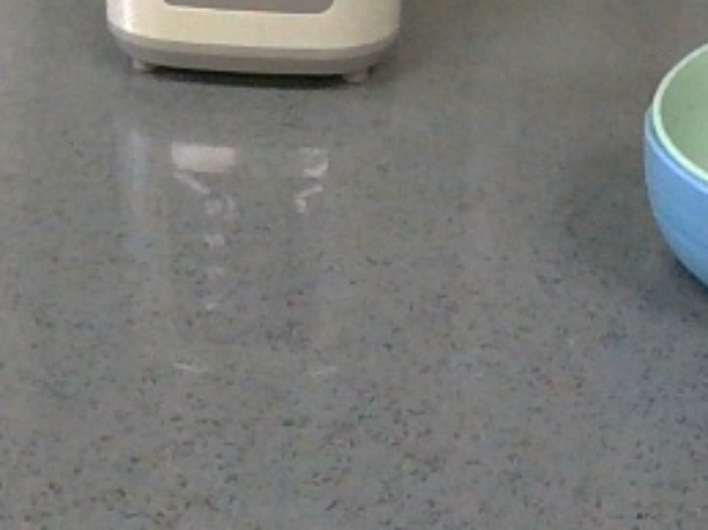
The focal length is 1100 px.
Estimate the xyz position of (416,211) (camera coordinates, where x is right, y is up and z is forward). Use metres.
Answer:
(0.026, 0.022, 0.458)

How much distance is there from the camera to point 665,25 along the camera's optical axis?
69.0cm

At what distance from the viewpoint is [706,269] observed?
0.381 m

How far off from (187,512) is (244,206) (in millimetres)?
181

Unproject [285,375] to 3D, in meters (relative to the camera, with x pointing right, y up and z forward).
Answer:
(-0.023, -0.036, 0.357)

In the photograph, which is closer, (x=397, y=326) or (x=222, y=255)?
(x=397, y=326)

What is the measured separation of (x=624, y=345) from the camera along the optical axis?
1.251ft

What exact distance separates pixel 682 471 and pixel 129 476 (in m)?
0.163

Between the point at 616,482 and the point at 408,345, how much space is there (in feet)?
0.288

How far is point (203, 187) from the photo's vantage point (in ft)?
1.537

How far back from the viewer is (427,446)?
1.084 ft

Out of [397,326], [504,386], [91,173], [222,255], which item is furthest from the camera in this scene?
[91,173]

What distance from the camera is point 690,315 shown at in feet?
1.307

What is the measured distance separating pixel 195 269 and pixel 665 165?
17.4cm

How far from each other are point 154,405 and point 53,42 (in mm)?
335

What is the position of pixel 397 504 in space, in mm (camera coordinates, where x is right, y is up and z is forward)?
(12, -68, 309)

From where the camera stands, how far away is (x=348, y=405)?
0.346 m

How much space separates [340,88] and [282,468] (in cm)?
29.4

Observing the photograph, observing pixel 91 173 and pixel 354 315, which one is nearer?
pixel 354 315

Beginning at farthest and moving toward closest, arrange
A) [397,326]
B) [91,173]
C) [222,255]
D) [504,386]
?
[91,173] > [222,255] > [397,326] > [504,386]

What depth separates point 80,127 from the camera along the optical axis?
515 mm

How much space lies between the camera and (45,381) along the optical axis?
349mm
